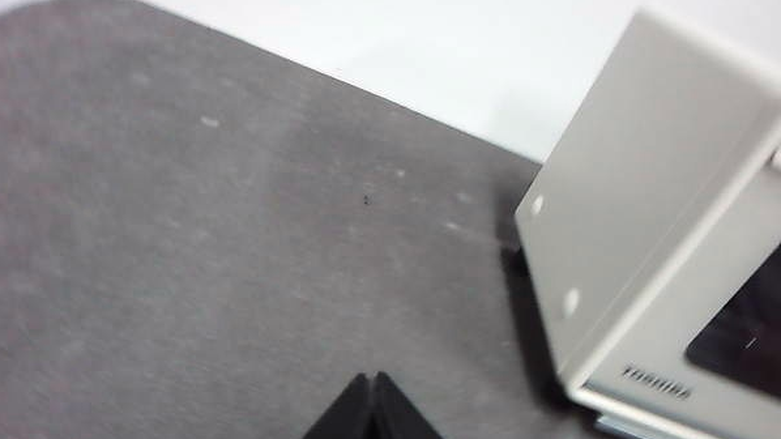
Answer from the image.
Operator: Determine if the end effector, advanced 40 cm along its pointing direction, would still be short of the oven at (657, 231). (yes/no)
Robot: no
Operator: State the lateral offset of the oven at (657, 231) with respect to the gripper tips. I need it in cm. Just the number. Use signs: + is left.
Robot: -13.8
